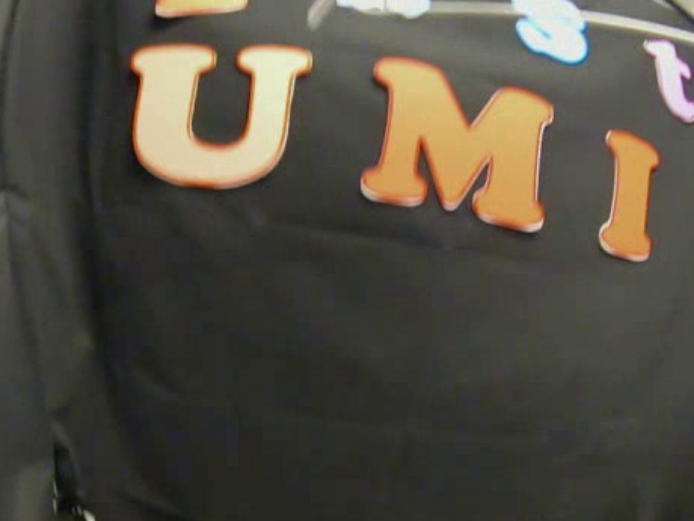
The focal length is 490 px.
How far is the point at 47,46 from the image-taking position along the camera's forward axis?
723 millimetres

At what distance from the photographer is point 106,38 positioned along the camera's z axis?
76.6cm

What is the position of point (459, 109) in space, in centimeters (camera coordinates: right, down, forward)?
(20.8, -30.7, 81.1)

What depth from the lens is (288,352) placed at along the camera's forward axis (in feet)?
2.68

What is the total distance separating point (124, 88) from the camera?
773mm

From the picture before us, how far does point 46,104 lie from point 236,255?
0.49m

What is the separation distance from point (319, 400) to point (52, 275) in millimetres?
560

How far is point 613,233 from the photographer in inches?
34.34

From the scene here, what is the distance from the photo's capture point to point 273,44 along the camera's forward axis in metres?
0.78

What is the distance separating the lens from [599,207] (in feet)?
2.82

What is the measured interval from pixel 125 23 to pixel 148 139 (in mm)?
301

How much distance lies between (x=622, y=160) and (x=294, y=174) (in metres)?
0.66

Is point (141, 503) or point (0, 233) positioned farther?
point (141, 503)

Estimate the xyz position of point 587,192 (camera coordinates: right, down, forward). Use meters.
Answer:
(0.473, -0.169, 0.857)

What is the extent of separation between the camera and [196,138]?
2.546 feet

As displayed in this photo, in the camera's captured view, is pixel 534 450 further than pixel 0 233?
Yes

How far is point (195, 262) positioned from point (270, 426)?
37.0 cm

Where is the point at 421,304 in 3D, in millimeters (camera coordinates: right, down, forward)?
(132, 82, 837)

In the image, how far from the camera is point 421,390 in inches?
33.84

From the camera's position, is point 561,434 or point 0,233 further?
point 561,434

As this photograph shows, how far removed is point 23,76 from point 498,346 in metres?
1.05
